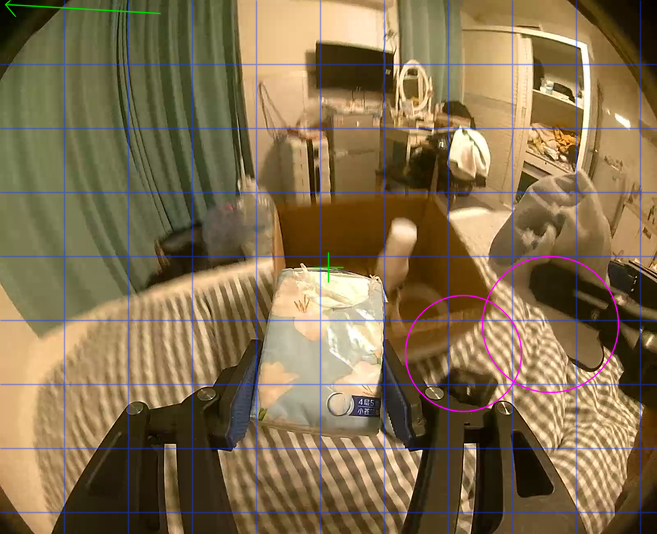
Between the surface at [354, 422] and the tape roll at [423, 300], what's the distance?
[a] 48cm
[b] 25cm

b

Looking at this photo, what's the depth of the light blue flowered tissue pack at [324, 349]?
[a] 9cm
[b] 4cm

a

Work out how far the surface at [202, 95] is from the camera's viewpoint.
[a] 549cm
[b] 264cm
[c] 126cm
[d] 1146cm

c

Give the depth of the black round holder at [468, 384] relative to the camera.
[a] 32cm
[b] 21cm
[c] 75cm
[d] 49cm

b

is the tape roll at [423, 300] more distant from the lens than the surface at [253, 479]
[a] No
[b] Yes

b

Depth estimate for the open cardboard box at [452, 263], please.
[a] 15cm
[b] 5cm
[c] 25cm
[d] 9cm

c

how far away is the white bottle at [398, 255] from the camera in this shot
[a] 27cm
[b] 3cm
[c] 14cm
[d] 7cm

a

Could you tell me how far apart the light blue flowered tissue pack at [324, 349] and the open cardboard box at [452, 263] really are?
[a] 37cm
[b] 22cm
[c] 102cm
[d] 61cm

b

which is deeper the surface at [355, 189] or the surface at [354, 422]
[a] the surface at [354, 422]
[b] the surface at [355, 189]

b

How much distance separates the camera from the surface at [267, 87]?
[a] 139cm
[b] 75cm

a

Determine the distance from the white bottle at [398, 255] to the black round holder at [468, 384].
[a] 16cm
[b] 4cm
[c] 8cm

a

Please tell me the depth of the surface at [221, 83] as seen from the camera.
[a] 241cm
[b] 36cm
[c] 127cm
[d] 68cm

c

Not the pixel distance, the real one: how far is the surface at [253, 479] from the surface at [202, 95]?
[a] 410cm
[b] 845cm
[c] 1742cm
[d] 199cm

d

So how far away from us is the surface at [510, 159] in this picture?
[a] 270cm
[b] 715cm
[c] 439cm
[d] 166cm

d

